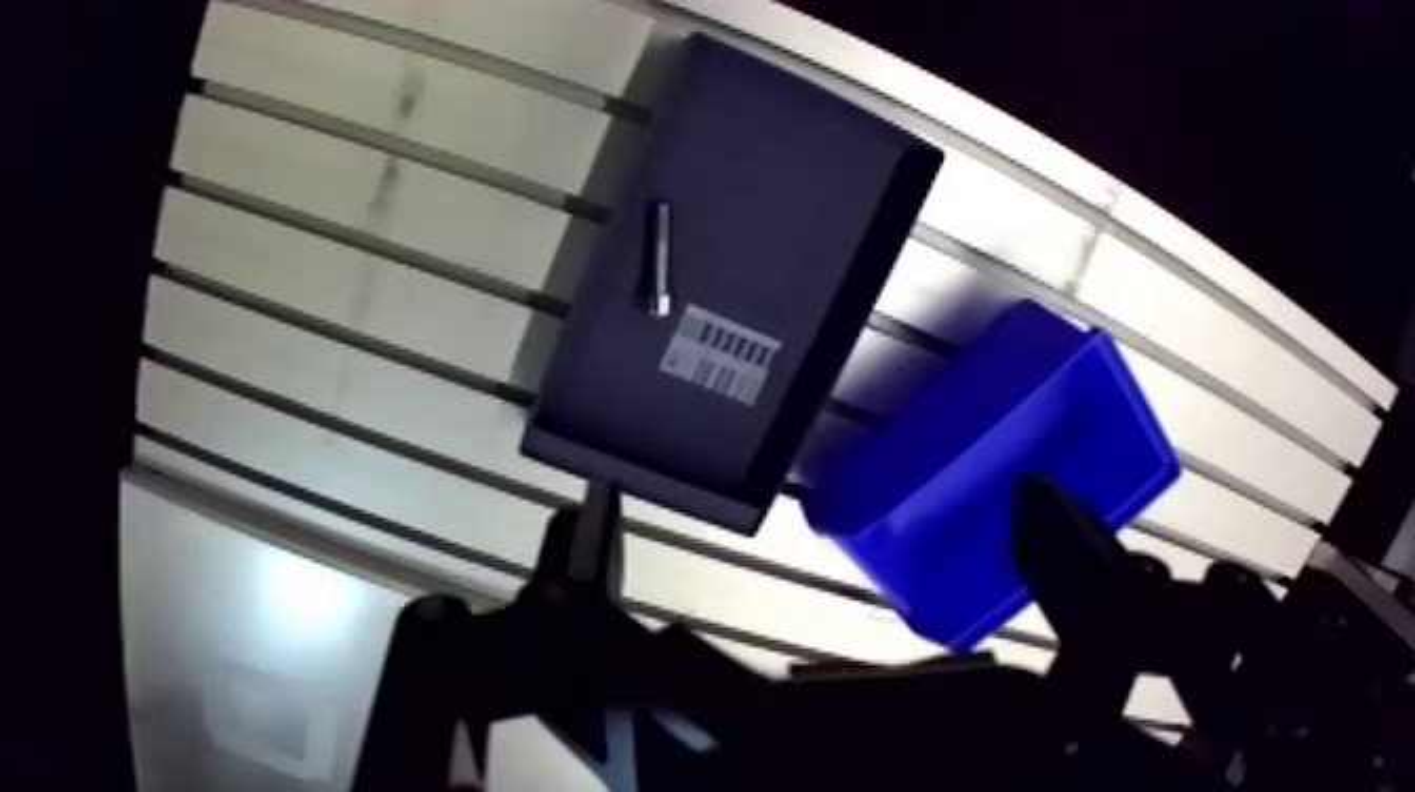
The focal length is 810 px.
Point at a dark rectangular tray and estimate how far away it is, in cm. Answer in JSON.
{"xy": [790, 180], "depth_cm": 36.0}
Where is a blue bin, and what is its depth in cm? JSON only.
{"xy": [992, 472], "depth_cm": 42.8}
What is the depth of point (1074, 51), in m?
0.921
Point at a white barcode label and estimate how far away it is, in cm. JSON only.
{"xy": [716, 342], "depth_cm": 38.7}
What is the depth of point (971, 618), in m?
0.389
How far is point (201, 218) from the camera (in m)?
0.357
